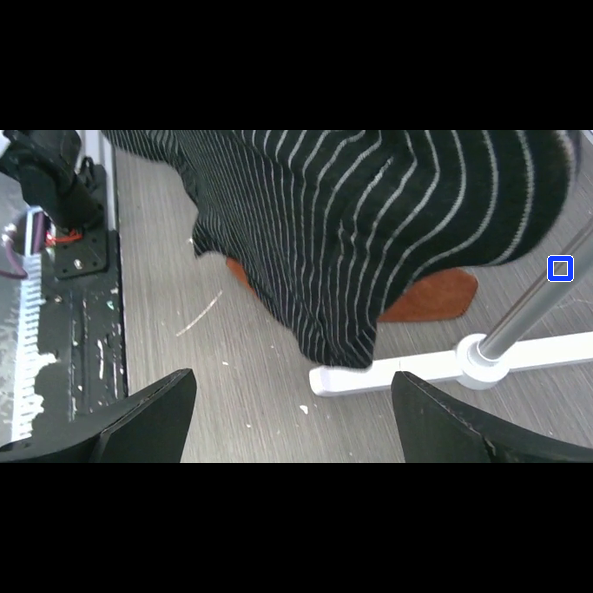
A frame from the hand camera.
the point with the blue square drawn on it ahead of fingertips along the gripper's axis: 0.118 meters.
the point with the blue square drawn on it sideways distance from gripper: 0.186 meters right.
